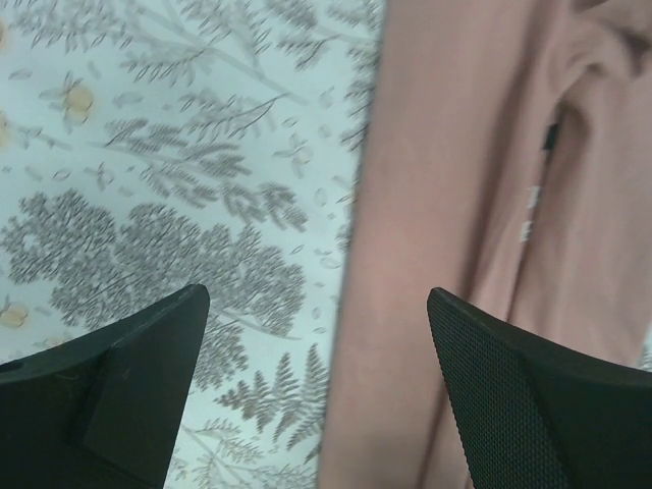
Question: Tell me the distance from the viewpoint to point (x=452, y=300).
A: 127 mm
B: 235 mm
Answer: A

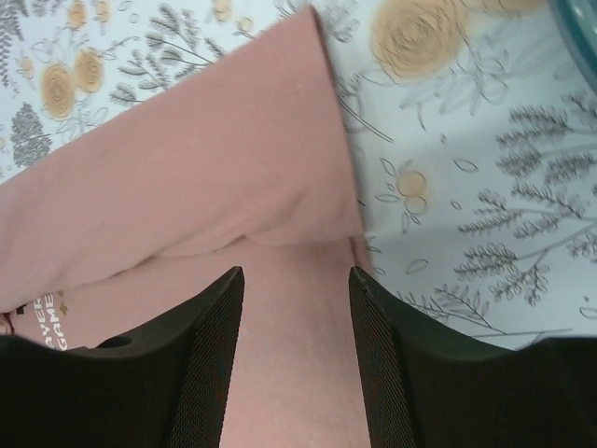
Question: Tell me the distance from the viewpoint to point (x=33, y=137).
A: 77 mm
B: 152 mm
C: 299 mm
Answer: C

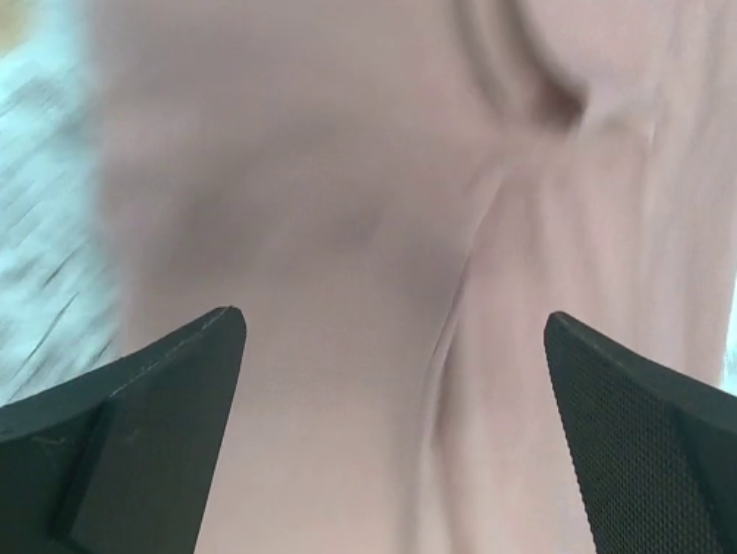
Question: Tell me the distance from the viewpoint to point (x=120, y=381).
A: 48 mm
B: 24 mm
C: 97 mm
Answer: C

